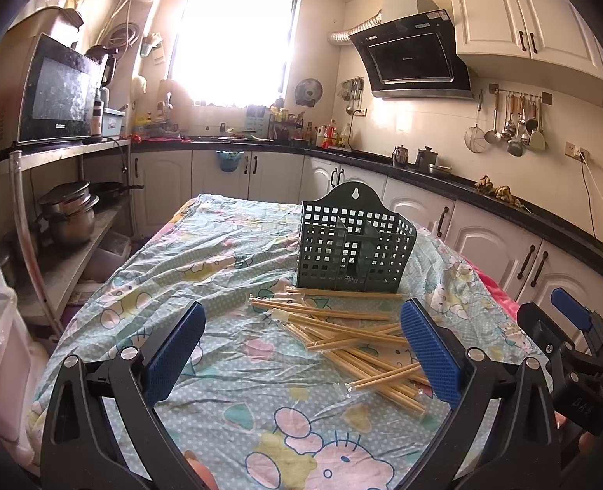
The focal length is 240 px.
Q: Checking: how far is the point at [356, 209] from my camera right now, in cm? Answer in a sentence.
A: The z-distance from the camera to the point at [356, 209] is 39.4 centimeters.
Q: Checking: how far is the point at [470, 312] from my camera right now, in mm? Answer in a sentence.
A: The point at [470, 312] sits 340 millimeters from the camera.
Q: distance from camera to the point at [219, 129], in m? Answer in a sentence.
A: Seen from the camera, the point at [219, 129] lies at a depth of 1.841 meters.
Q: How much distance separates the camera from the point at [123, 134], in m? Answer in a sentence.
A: The point at [123, 134] sits 1.236 meters from the camera.
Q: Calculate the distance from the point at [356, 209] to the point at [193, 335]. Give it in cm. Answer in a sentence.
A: The point at [193, 335] lies at a distance from the point at [356, 209] of about 34.7 centimeters.
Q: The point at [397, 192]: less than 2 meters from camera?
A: yes
